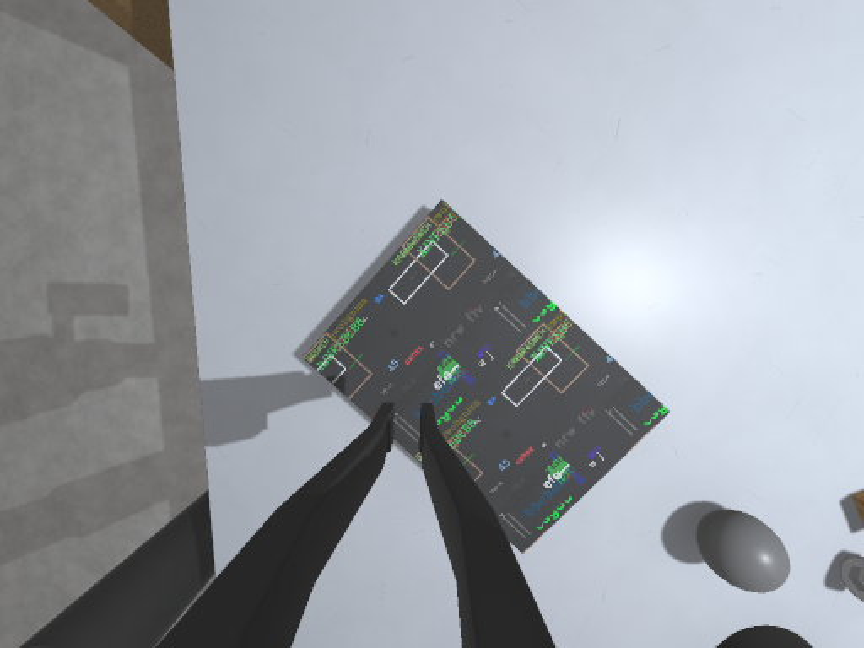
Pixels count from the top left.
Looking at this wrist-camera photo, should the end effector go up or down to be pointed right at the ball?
Down.
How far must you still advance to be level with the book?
82 millimeters.
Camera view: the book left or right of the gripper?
Right.
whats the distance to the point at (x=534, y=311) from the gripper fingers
125 millimeters.
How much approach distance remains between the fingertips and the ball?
51 millimeters.
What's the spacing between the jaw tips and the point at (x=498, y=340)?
104 millimeters.
